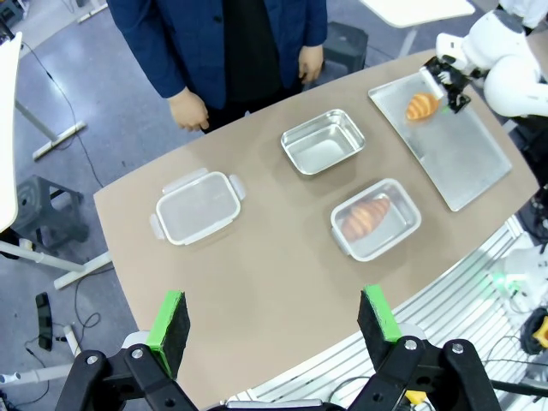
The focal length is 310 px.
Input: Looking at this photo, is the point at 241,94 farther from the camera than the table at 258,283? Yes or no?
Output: Yes
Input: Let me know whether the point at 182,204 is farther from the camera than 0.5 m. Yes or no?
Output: Yes
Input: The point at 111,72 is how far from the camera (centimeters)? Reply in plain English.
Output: The z-distance from the camera to the point at 111,72 is 199.2 cm.
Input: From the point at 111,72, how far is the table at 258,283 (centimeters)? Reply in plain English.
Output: The vector from the point at 111,72 to the table at 258,283 has a length of 216.6 cm.
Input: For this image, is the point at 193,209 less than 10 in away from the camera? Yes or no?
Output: No
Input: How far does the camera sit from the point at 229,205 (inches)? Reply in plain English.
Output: In this image, the depth of the point at 229,205 is roughly 28.1 in.
